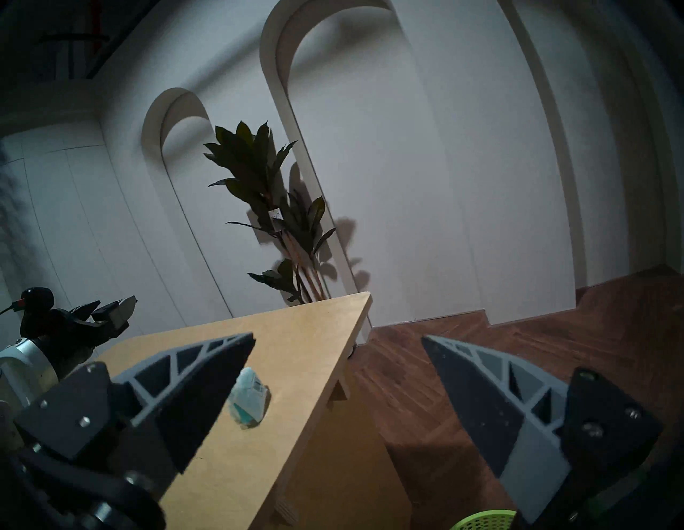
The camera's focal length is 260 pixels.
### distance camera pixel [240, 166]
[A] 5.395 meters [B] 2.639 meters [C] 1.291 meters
[C]

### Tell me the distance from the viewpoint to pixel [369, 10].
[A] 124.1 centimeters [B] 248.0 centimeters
[A]

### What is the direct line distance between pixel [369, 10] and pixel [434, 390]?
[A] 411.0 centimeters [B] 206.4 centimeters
[B]

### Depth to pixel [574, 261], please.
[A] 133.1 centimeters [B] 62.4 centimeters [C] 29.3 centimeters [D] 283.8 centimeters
[A]

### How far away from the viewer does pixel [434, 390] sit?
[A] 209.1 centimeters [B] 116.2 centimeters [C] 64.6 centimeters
[B]

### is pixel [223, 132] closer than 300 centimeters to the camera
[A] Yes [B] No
[A]

